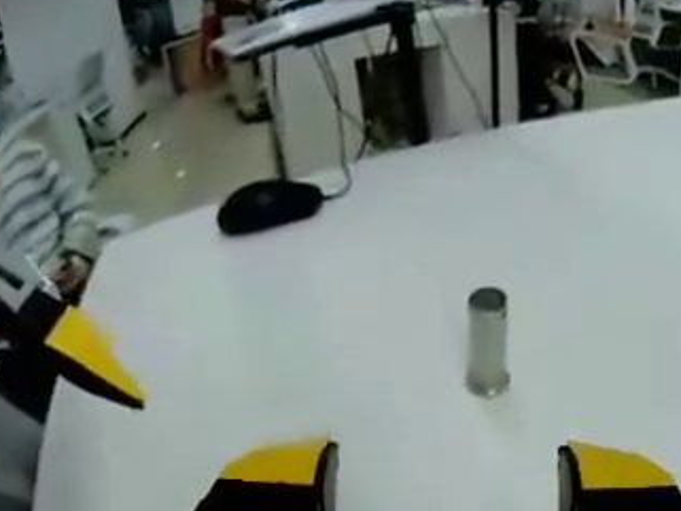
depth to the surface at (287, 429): 24 cm
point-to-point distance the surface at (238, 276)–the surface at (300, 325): 9 cm
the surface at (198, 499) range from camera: 21 cm
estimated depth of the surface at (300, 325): 32 cm
